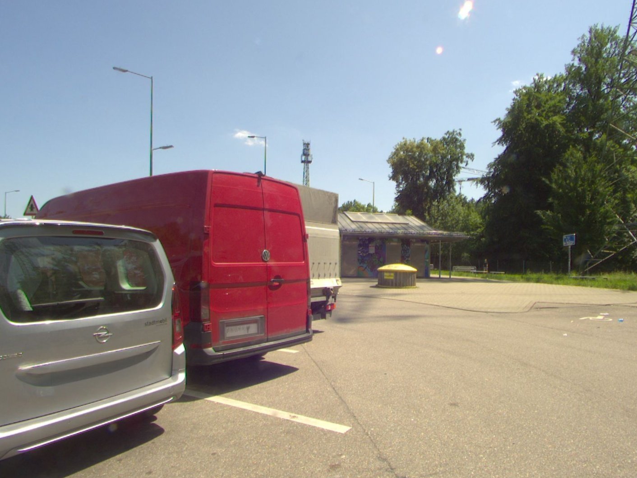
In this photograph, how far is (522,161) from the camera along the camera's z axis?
49.8m

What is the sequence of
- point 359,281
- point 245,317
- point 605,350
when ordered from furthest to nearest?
point 359,281 → point 605,350 → point 245,317

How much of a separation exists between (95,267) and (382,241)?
26.9 metres

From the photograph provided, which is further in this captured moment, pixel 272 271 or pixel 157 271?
pixel 272 271

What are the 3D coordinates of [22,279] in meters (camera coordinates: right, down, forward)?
(-2.09, 0.28, 3.24)

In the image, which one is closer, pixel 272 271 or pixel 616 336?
pixel 272 271

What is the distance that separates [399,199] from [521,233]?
19.3 meters

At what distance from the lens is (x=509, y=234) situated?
56.6 metres

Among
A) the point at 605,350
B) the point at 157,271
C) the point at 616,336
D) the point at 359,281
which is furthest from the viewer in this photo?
the point at 359,281

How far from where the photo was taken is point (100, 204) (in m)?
6.49

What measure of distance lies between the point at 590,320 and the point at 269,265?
9209 millimetres

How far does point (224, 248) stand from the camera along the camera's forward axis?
5.11 meters

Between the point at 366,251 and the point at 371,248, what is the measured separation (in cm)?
42

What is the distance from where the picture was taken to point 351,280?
25.4 meters

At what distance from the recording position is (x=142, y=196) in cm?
578

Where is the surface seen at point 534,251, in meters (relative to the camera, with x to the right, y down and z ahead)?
(24.46, 1.34, 48.93)

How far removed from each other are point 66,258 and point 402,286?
18.3 m

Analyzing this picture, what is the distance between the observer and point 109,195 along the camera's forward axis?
20.8ft

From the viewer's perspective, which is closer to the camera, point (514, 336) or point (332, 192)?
point (514, 336)

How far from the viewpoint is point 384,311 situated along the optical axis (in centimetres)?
1291

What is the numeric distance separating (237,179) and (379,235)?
74.5ft

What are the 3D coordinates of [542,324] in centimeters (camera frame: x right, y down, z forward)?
(533, 194, 1020)

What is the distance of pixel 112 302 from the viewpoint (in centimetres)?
350
